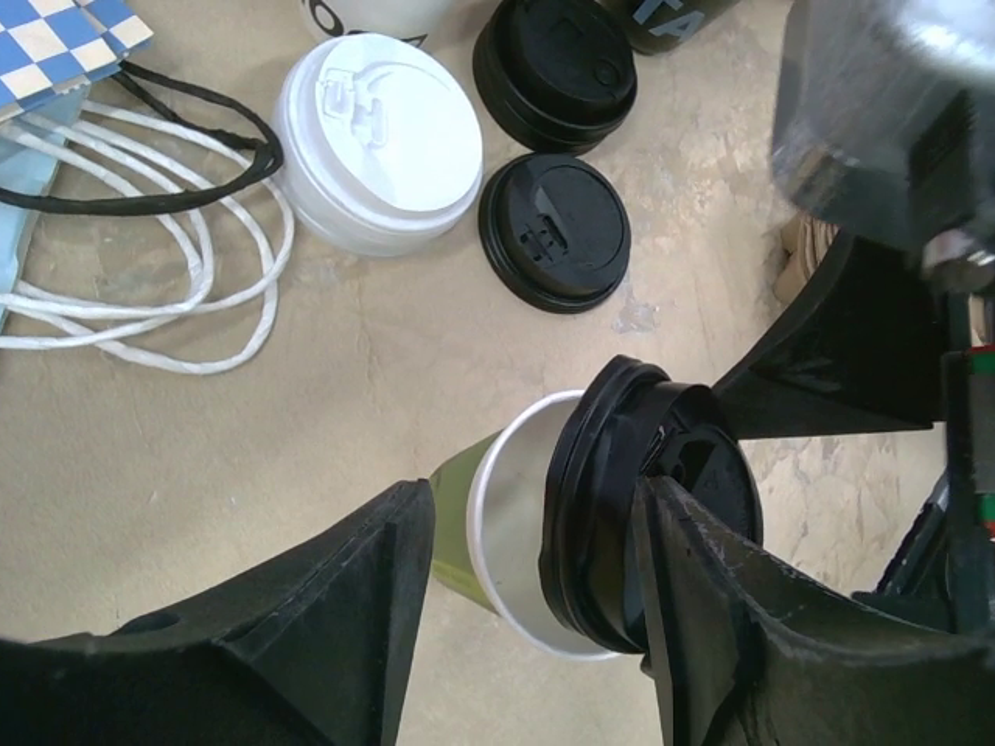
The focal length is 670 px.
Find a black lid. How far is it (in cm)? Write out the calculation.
Pixel: (554, 224)
Endpoints: (555, 156), (555, 311)
Size in the image = 311 − 156 = 155 px
True size ≈ 8.4 cm
Depth = focal length × true size ÷ size in the image = 670 × 8.4 ÷ 155 = 36.3 cm
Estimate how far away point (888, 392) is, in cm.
18.5
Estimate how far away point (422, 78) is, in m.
0.295
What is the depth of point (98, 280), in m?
0.257
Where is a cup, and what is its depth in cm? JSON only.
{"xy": [490, 481], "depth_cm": 20.6}
